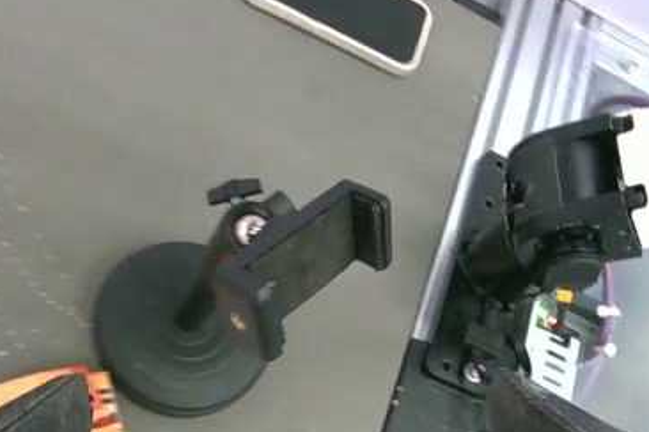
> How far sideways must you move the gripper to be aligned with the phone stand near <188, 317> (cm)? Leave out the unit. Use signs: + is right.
-5.7
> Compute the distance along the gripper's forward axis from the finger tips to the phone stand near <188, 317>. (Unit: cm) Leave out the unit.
17.0
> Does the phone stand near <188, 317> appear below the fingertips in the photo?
no
